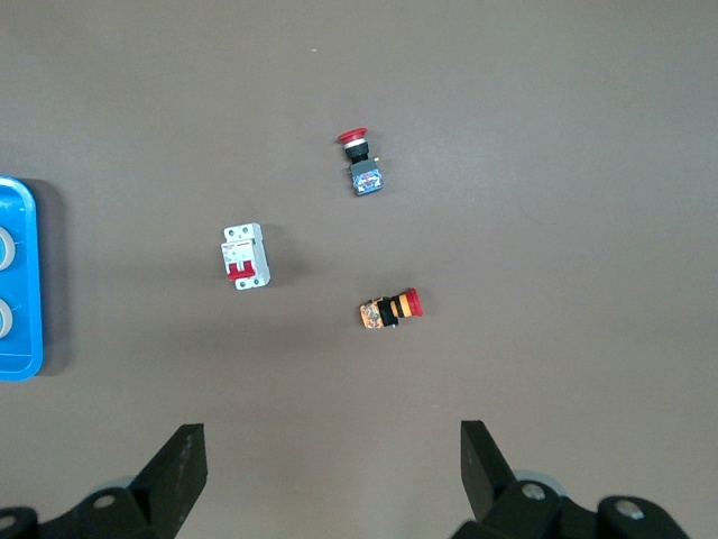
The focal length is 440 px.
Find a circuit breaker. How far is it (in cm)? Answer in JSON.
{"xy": [244, 255], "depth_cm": 50.5}
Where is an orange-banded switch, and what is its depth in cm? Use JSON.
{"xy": [388, 310], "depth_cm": 55.6}
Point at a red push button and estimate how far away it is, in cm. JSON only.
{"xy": [361, 164], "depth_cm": 52.7}
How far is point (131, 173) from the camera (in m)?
0.554
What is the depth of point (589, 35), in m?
0.533
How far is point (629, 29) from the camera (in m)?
0.532
